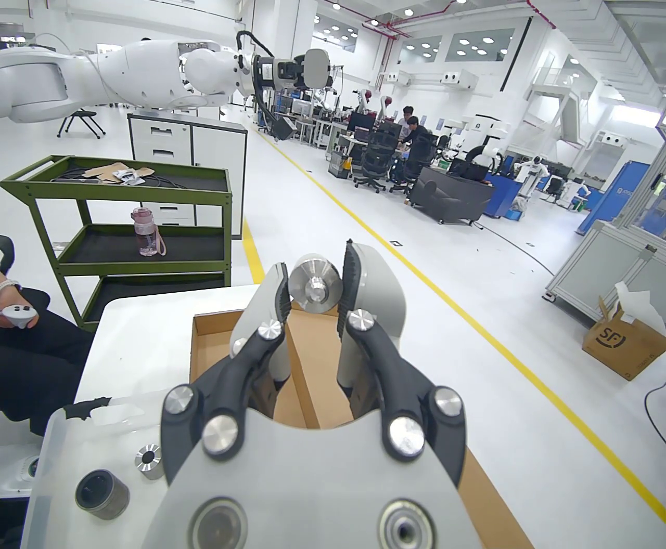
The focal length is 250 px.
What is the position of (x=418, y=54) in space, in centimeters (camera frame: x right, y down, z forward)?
(234.9, -521.3, 584.4)

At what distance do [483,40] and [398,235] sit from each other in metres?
5.68

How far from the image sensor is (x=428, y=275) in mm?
2146

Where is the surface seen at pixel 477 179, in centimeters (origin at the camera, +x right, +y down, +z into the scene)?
(207.4, -114.7, 325.6)

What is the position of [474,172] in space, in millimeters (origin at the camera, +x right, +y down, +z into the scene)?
(1996, -1216, 3198)

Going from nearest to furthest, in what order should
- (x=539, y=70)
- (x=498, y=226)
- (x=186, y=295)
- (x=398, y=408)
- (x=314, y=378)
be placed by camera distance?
1. (x=398, y=408)
2. (x=314, y=378)
3. (x=186, y=295)
4. (x=498, y=226)
5. (x=539, y=70)

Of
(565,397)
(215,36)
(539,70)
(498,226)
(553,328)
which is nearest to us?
(565,397)

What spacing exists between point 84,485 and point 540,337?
2397mm

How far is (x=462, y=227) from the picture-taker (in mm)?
3354

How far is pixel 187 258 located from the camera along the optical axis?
1.13 meters

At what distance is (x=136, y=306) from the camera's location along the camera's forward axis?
0.65m

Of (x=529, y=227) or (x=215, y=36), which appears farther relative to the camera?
(x=215, y=36)

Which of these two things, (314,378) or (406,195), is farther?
(406,195)

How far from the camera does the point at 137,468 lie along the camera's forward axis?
38.0 cm

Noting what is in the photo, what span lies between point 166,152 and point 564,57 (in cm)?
712.8

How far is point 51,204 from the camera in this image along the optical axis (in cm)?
201.8

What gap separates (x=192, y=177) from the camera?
3.744 ft

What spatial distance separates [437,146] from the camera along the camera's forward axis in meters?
3.68

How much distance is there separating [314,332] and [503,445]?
115.3cm

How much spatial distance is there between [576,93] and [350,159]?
16.748ft

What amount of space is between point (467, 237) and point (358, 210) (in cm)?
141.8

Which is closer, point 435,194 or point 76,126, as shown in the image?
point 435,194

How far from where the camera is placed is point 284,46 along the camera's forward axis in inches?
192.28
